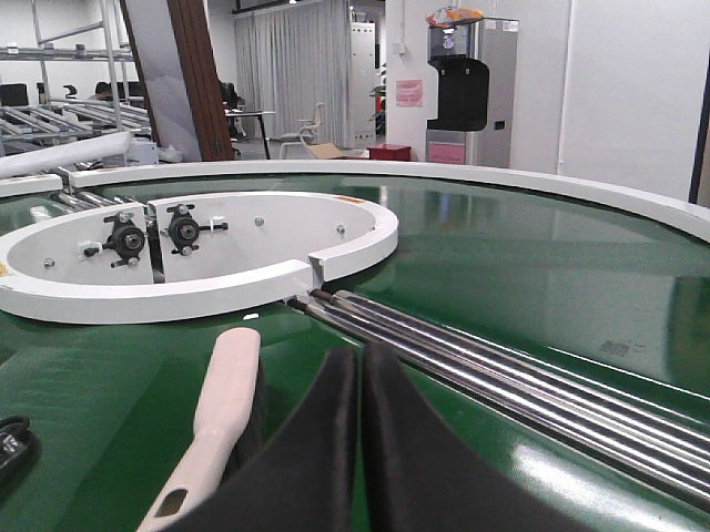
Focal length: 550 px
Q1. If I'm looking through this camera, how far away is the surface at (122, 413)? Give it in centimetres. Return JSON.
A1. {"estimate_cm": 45.7}

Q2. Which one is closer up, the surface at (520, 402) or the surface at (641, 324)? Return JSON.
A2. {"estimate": "surface at (520, 402)"}

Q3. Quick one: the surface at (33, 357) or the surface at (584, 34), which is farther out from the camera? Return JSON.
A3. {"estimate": "surface at (584, 34)"}

